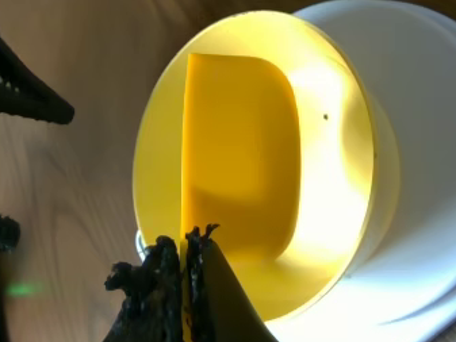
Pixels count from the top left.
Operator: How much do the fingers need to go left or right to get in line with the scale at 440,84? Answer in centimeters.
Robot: right by 9.8 cm
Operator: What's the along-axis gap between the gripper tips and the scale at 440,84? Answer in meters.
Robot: 0.080 m
